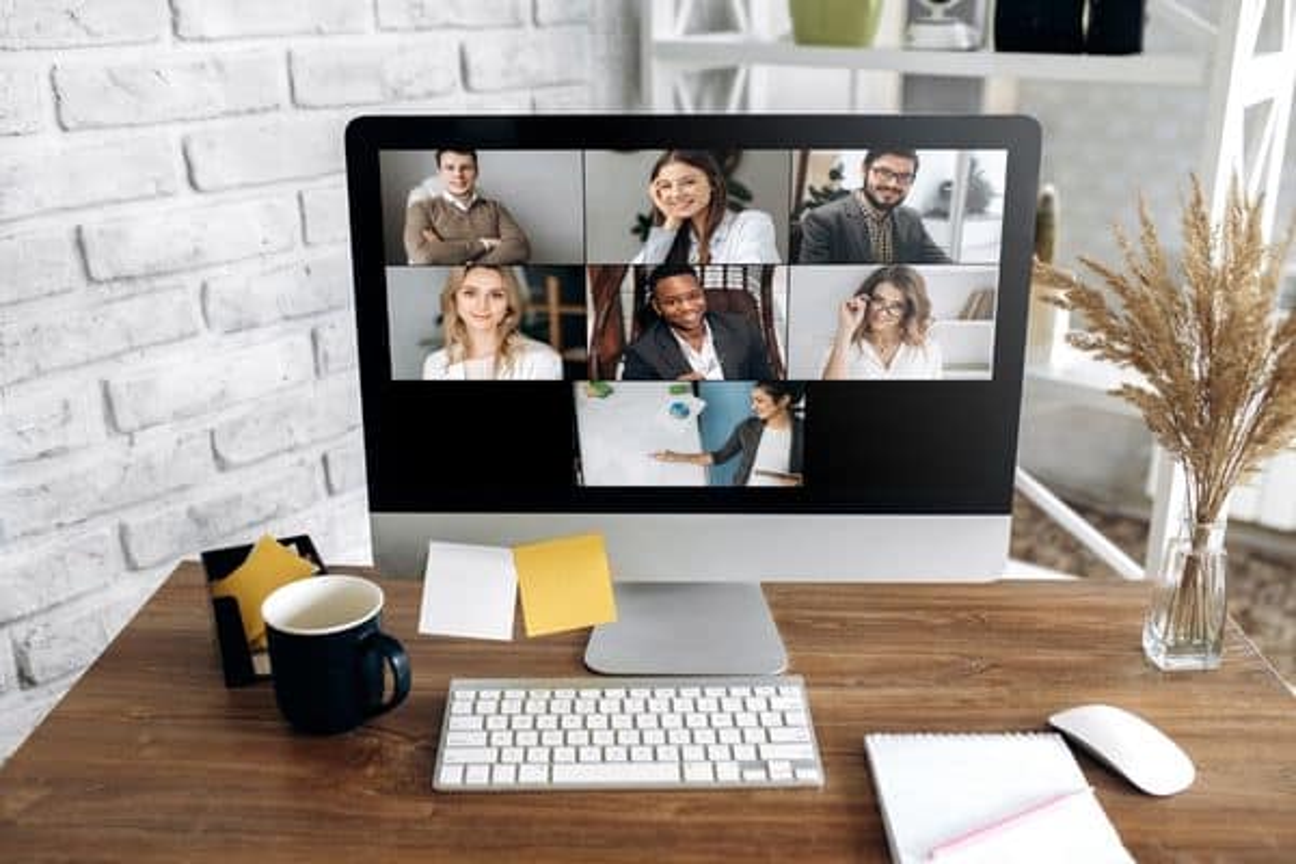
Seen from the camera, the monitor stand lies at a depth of 1.65 m.
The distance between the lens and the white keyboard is 1.50 m.
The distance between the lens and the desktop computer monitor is 1.57 m.
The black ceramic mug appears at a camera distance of 1.50 m.
